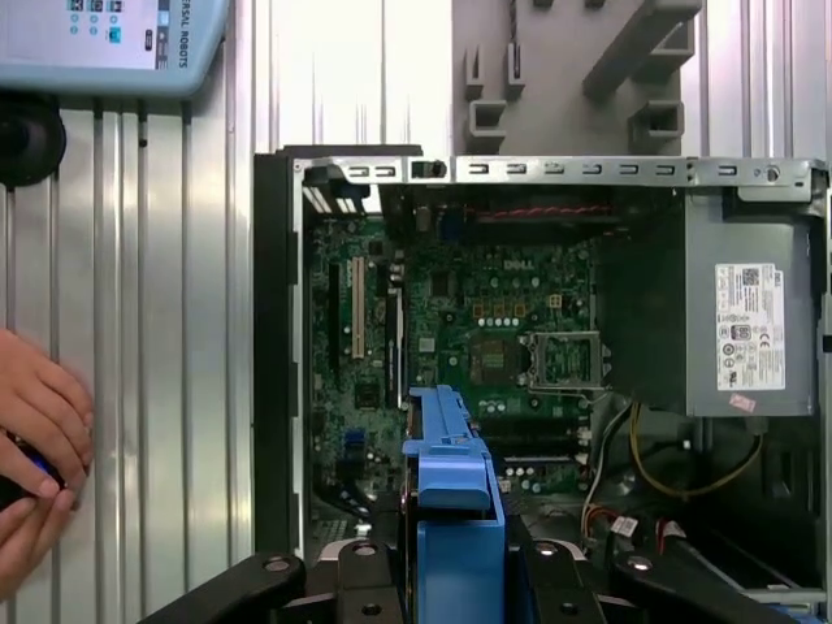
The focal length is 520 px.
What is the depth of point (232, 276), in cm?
47.0
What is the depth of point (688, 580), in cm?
10.3
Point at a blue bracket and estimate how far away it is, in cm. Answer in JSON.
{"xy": [460, 551], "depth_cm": 12.5}
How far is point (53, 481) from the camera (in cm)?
41.1
